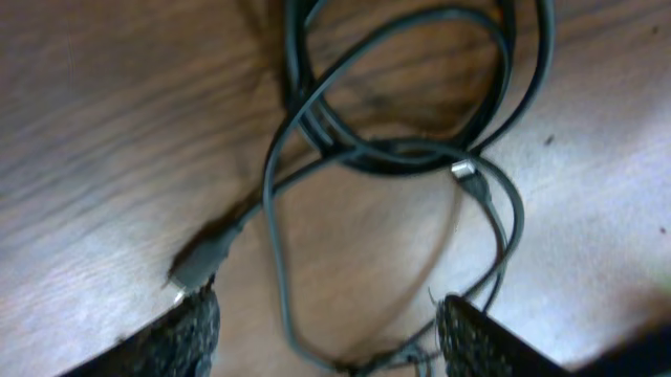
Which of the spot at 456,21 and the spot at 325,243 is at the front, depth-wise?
The nearer one is the spot at 456,21.
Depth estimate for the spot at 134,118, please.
Roughly 4 inches from the viewpoint.
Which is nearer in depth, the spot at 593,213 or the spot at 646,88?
The spot at 646,88 is in front.
